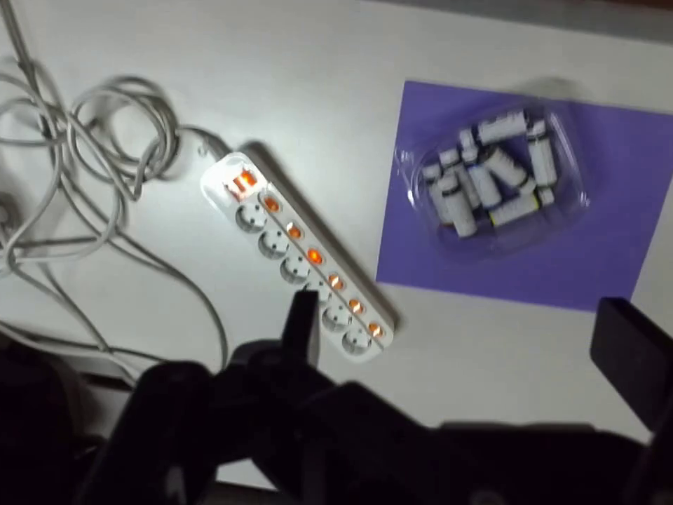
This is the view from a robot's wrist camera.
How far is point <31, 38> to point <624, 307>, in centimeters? roughly 69.1 centimeters
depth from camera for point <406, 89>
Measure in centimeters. roughly 58.7 centimeters
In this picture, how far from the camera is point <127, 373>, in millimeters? roughly 772 millimeters
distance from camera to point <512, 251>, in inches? roughly 25.3 inches
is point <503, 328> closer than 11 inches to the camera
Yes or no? no
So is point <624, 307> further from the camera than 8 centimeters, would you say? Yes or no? yes
